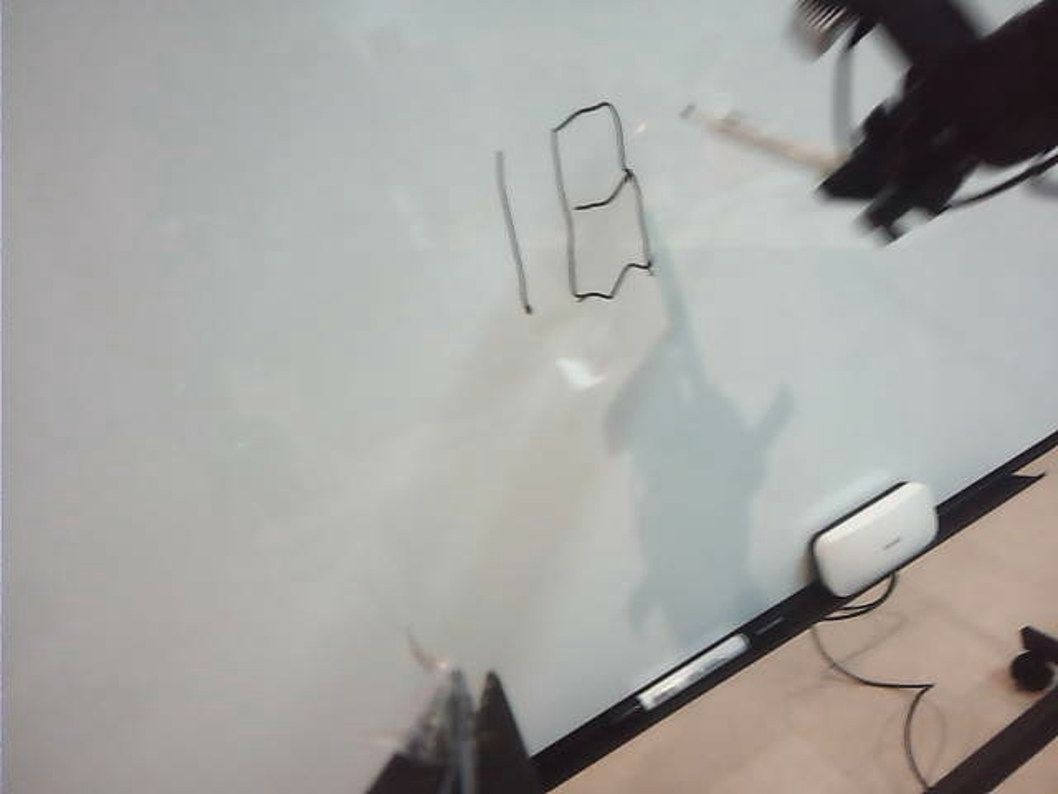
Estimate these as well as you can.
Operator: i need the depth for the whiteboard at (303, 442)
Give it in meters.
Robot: 0.490 m
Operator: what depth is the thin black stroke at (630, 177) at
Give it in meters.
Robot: 0.540 m
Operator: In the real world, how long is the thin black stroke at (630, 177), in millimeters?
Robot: 132 mm
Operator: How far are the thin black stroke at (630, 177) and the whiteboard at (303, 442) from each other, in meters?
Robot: 0.293 m
